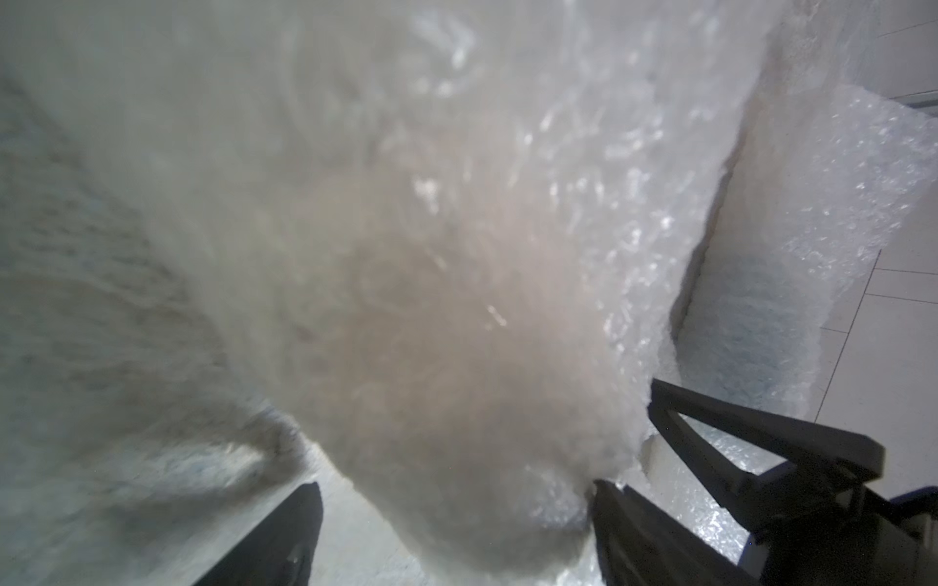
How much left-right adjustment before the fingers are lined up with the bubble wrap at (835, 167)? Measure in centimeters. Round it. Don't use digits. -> Twenty-one centimetres right
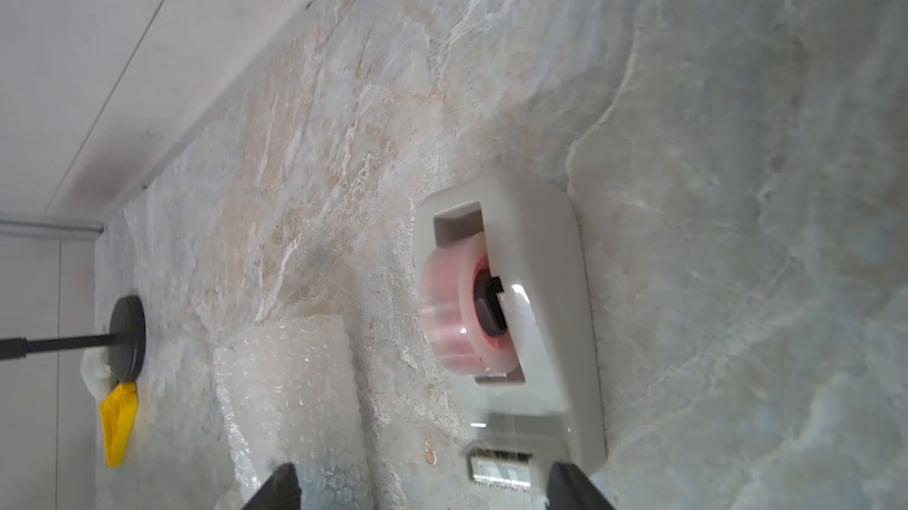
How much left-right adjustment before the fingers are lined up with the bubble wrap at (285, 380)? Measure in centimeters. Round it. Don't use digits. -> Eight centimetres left
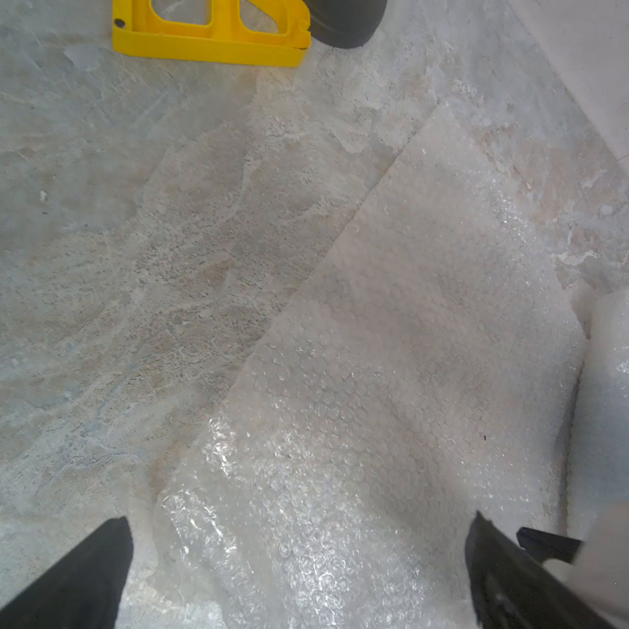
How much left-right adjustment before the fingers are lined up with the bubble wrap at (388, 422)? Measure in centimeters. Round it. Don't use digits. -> Six centimetres right
